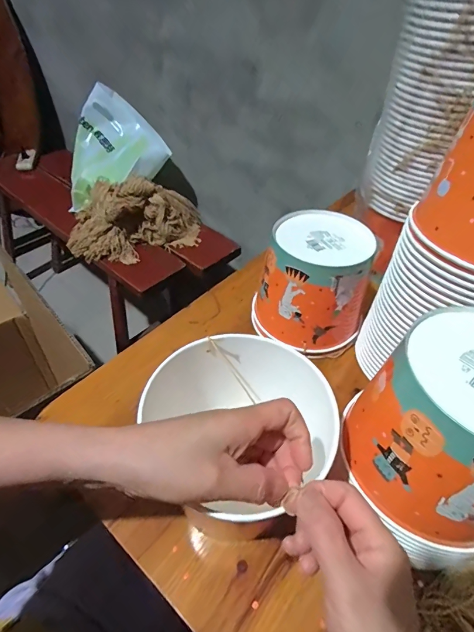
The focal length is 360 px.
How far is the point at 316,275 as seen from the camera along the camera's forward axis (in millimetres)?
427

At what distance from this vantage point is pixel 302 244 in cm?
45.3

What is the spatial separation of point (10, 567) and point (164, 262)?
0.705 m

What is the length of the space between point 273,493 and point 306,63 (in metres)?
0.931

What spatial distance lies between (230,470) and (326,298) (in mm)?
274

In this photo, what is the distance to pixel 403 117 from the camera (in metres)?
0.456

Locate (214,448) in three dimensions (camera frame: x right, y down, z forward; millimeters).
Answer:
(-14, 80, 218)

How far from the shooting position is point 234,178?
1.104 metres

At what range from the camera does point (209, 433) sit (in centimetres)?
22.2

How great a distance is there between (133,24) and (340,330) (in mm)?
1401

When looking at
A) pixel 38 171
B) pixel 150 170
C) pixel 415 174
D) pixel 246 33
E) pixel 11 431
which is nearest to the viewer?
pixel 11 431

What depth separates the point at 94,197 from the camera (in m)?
0.928

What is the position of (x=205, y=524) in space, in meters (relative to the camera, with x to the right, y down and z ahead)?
(-0.032, 0.207, 0.359)

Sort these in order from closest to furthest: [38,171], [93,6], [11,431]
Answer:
[11,431], [93,6], [38,171]

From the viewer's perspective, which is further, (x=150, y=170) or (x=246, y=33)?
(x=150, y=170)

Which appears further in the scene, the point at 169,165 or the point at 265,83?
the point at 169,165

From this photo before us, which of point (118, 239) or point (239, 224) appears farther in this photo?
point (239, 224)

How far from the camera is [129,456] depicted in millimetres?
216

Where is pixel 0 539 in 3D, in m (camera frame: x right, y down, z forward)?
(-0.370, 0.350, 0.565)

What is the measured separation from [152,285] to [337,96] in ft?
2.111

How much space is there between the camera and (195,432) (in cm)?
22.4

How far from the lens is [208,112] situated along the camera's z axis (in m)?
1.015

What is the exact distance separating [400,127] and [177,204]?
2.184 ft
